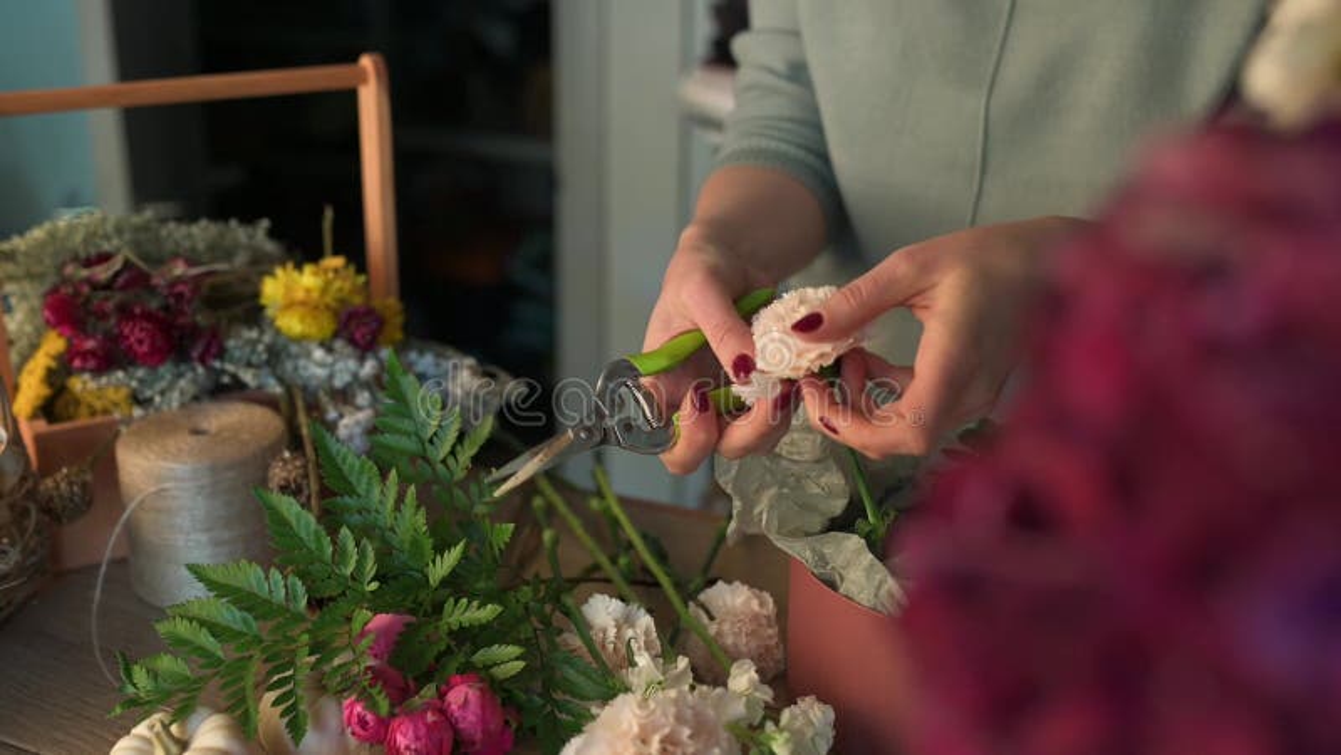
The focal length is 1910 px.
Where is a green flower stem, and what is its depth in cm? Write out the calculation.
Position in the image: (659, 572)
Opposite edges: (594, 470), (726, 671)
Size in the image = sqrt((726 - 594)^2 + (671 - 470)^2) = 240 px
Physical size ≈ 11.9 cm
Depth = focal length * physical size / size in the image = 1910 * 11.9 / 240 = 94.7 cm
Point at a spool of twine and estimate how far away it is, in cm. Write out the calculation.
Position in the image: (195, 492)
Opposite edges: (150, 601), (232, 401)
Size in the image = sqrt((232 - 150)^2 + (601 - 401)^2) = 216 px
Physical size ≈ 11.8 cm
Depth = focal length * physical size / size in the image = 1910 * 11.8 / 216 = 104.3 cm
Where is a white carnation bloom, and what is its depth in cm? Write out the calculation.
Position in the image: (786, 343)
Opposite edges: (745, 400), (833, 287)
Size in the image = sqrt((833 - 745)^2 + (400 - 287)^2) = 143 px
Physical size ≈ 6.9 cm
Depth = focal length * physical size / size in the image = 1910 * 6.9 / 143 = 92.2 cm
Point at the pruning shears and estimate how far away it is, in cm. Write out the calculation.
Position in the image: (627, 406)
Opposite edges: (497, 494), (775, 292)
Size in the image = sqrt((775 - 497)^2 + (494 - 292)^2) = 344 px
Physical size ≈ 17.5 cm
Depth = focal length * physical size / size in the image = 1910 * 17.5 / 344 = 97.2 cm
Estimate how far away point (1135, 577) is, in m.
0.490
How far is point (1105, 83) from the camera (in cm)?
112.0
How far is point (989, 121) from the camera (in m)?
1.150
